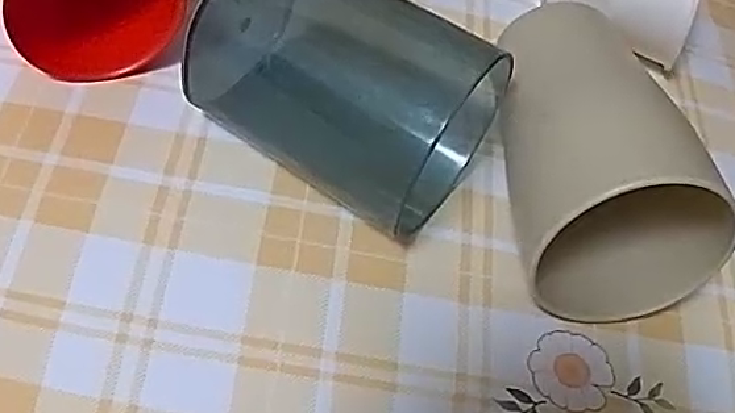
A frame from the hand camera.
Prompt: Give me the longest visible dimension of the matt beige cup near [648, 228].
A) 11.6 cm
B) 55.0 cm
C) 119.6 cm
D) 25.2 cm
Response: A)

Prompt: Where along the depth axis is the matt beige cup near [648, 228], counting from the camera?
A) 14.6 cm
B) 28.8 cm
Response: B)

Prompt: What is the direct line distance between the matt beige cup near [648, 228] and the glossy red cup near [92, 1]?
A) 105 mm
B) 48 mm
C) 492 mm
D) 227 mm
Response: D)

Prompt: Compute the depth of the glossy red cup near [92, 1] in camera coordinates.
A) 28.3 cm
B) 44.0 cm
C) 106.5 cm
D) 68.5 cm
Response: A)

